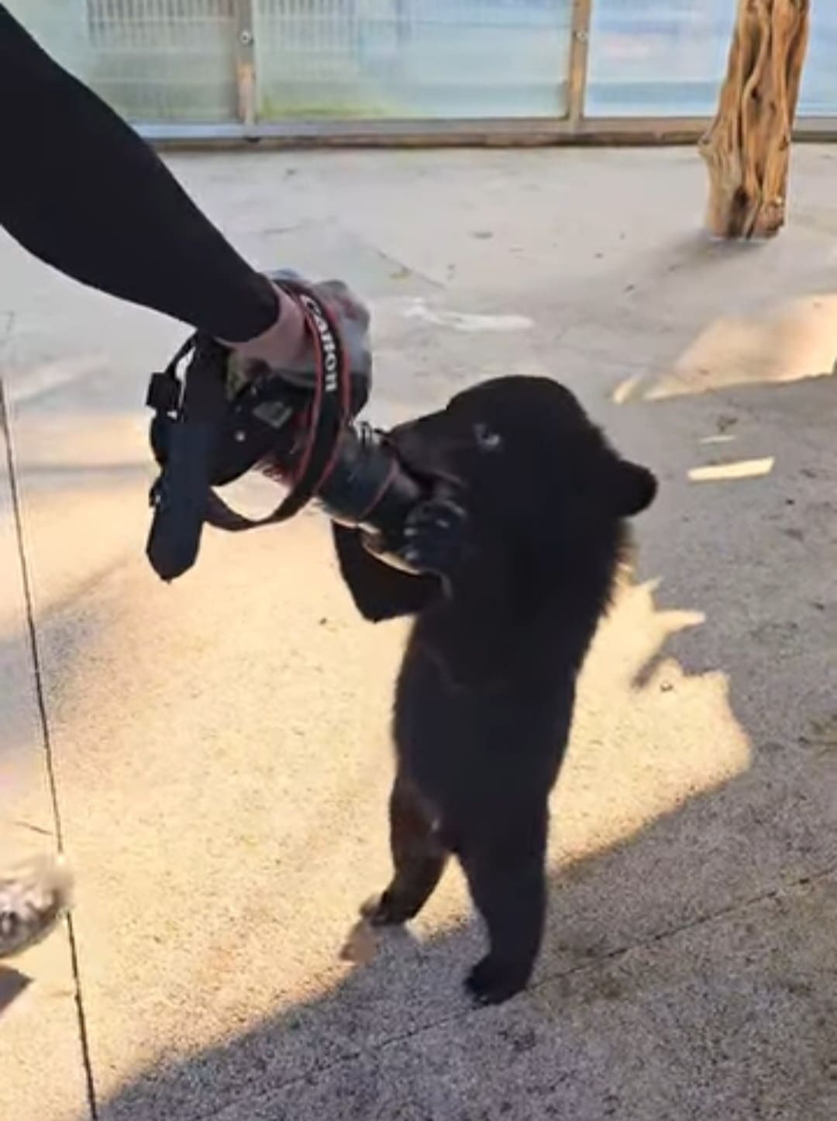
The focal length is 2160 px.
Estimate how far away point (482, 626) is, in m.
1.97
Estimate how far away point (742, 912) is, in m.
2.30
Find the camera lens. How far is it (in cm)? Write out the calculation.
Location: (369, 484)
Opposite edges: (346, 429), (394, 543)
Apparent span = √((394 − 346)² + (543 − 429)²) = 124 px
Real span ≈ 9.9 cm
Depth = focal length × real span ÷ apparent span = 2160 × 9.9 ÷ 124 = 172.5 cm
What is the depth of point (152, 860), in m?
2.37
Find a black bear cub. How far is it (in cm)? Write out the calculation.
Location: (497, 650)
Opposite edges: (474, 995), (528, 381)
Apparent span = √((528 − 474)² + (995 − 381)²) = 616 px
Real span ≈ 58.5 cm
Depth = focal length × real span ÷ apparent span = 2160 × 58.5 ÷ 616 = 205.1 cm
